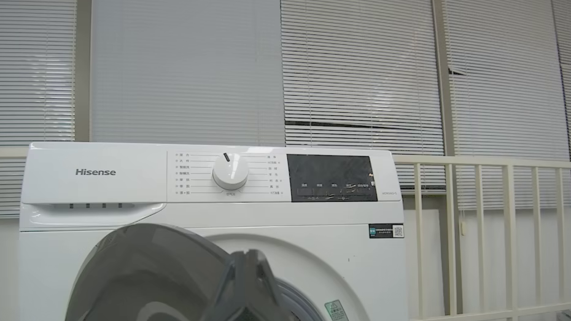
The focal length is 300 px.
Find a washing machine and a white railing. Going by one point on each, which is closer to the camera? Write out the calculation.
Washing machine: at (310, 202), depth ≈ 45.3 cm
White railing: at (428, 319), depth ≈ 134.3 cm
Depths: 45.3 < 134.3
Answer: washing machine
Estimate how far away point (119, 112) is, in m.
1.06
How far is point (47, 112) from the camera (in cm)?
101.8
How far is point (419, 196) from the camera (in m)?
1.27
